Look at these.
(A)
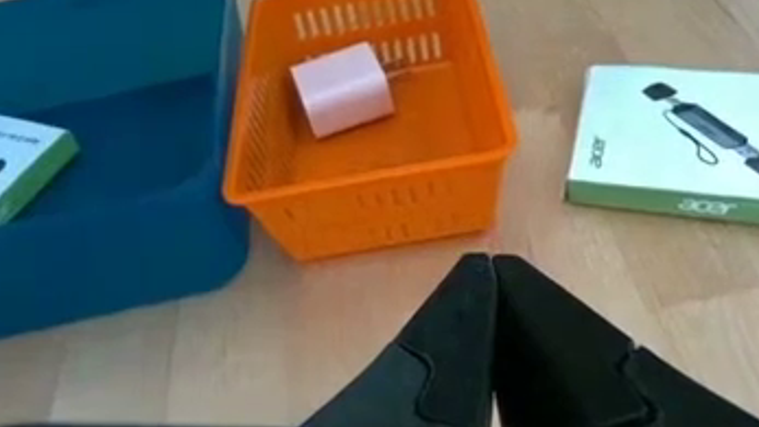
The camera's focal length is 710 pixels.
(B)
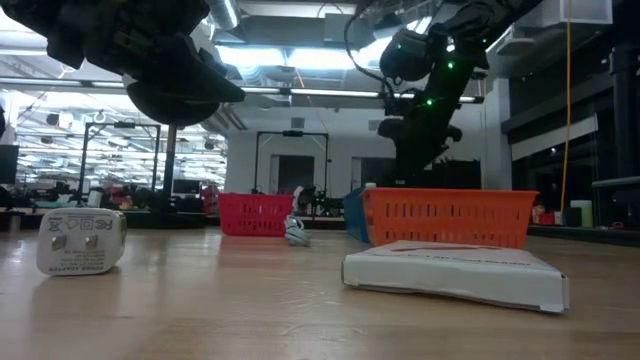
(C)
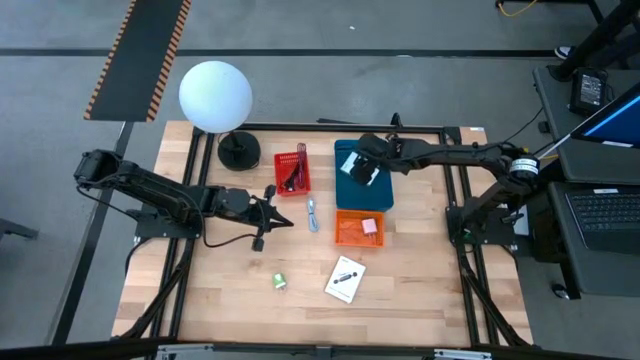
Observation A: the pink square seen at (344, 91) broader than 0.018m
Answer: Yes.
